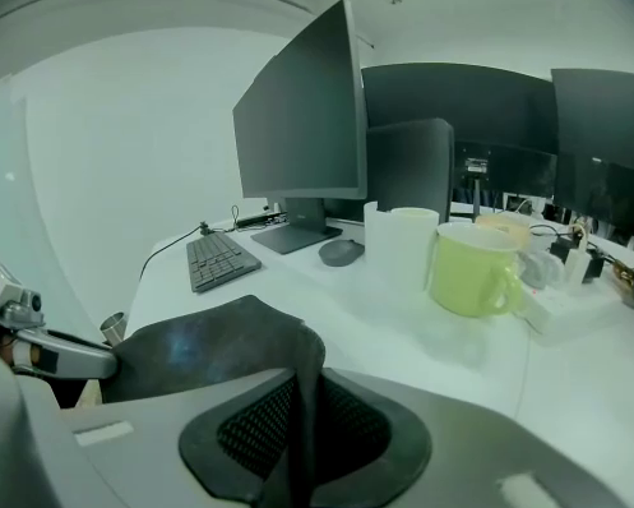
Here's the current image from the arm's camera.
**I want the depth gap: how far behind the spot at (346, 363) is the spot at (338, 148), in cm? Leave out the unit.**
11.8

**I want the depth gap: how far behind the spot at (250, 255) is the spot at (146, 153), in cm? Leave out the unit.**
69.0

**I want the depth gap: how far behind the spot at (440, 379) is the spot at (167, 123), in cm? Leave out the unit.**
98.7

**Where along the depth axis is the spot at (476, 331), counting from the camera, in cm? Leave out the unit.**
16.4

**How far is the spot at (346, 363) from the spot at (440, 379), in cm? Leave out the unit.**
8.4

